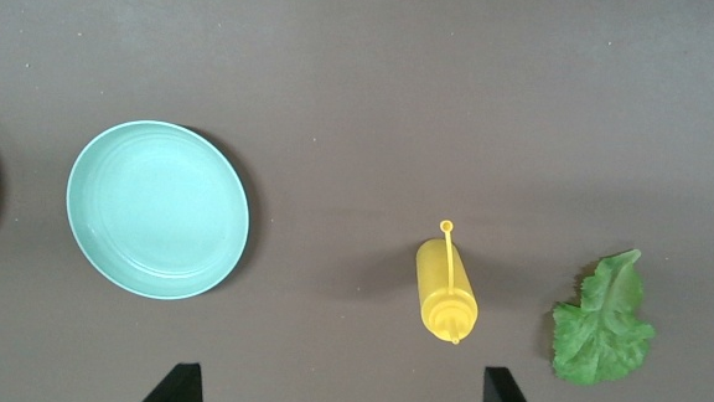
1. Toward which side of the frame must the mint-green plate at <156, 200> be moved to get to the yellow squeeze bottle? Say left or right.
right
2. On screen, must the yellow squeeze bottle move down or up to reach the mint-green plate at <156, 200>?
up
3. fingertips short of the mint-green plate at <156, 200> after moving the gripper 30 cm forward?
Yes
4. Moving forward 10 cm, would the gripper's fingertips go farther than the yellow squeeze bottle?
No
